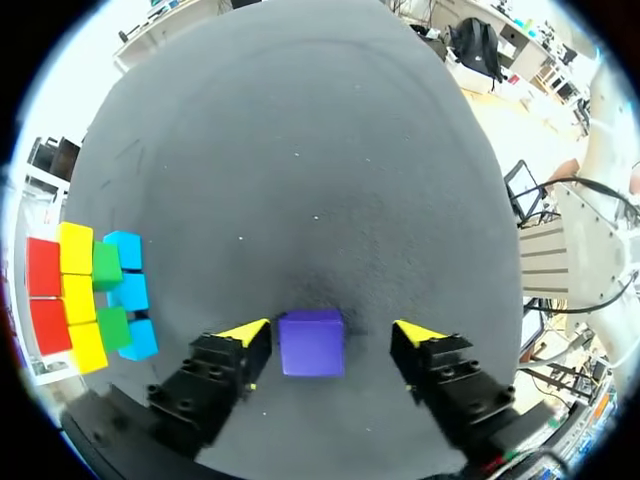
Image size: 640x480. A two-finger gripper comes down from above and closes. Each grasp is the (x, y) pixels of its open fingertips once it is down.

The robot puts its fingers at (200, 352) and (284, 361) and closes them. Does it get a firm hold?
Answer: No

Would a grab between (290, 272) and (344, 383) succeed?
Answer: Yes

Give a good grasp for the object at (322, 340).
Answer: [[269, 333], [360, 334]]

